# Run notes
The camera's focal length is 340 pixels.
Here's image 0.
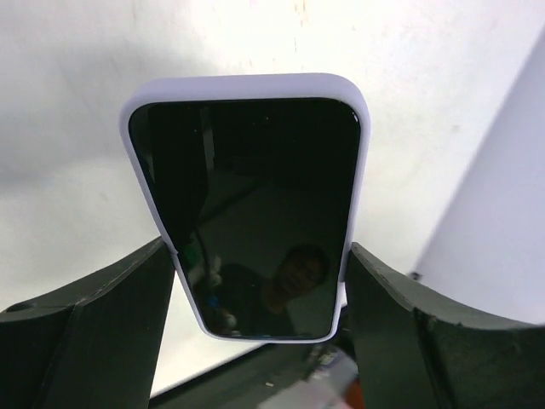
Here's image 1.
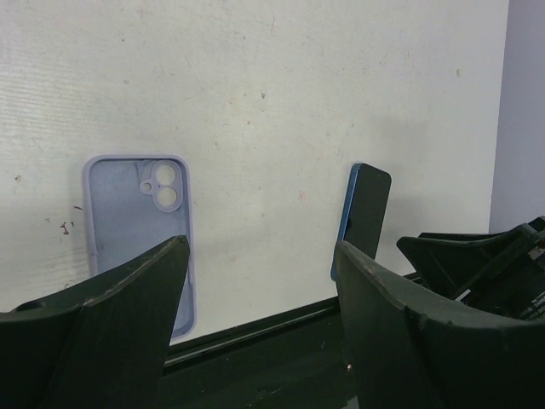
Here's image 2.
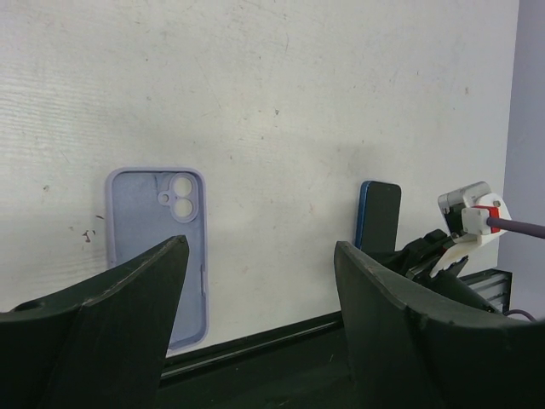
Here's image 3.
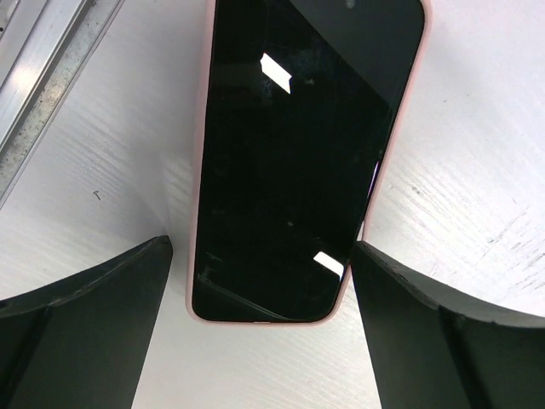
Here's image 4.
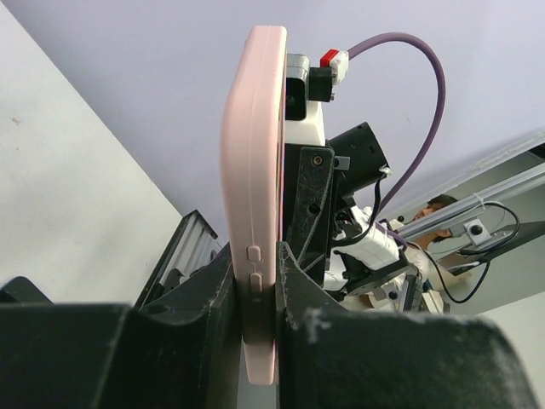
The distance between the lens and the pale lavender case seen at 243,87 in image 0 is 9.2cm.
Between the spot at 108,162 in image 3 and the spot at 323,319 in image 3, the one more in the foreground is the spot at 108,162 in image 3.
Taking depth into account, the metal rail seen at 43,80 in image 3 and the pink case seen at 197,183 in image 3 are 6.6cm apart.
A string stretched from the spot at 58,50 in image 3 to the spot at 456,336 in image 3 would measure 14.7cm.
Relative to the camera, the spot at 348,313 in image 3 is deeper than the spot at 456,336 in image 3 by 12.0cm.
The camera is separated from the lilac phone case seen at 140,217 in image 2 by 26.0cm.
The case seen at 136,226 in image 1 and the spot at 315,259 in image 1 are 20.2cm apart.
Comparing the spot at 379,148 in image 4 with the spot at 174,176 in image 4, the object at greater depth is the spot at 174,176 in image 4.
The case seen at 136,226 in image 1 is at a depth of 25.7cm.
